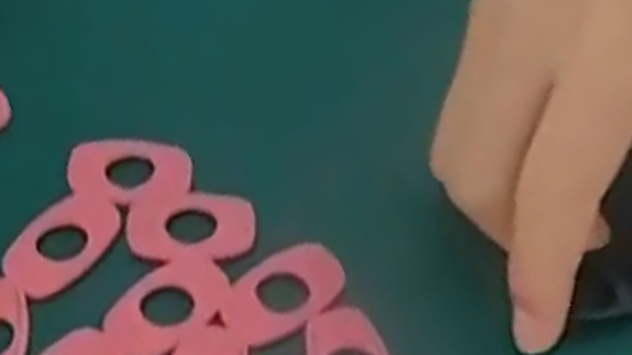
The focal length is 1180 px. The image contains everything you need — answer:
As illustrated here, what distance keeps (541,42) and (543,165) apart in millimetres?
28

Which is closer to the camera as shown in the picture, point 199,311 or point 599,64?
point 599,64

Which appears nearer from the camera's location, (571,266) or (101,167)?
(571,266)

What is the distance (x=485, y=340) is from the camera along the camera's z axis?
0.306 m

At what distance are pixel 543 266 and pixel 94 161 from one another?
4.73 inches

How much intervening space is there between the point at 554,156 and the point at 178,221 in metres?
0.099

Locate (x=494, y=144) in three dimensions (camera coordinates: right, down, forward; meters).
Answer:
(0.042, -0.008, 0.280)

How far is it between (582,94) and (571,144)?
1.2 centimetres

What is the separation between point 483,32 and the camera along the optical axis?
291 mm

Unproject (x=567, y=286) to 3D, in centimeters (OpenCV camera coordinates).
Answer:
(5.7, 2.5, 27.5)

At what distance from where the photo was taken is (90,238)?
30.1cm

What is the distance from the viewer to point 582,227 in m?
0.271

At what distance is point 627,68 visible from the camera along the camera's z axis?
0.263m

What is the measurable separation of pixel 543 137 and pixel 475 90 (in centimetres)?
2.4

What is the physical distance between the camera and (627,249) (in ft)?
0.966

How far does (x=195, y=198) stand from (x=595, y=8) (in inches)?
4.43

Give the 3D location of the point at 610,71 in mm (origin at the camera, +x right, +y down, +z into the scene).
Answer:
(64, -23, 262)

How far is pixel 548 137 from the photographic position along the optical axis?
0.271 meters

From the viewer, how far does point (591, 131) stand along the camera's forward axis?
0.876ft

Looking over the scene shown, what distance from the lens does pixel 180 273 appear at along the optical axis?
29.7 cm

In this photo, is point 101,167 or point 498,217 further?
point 101,167
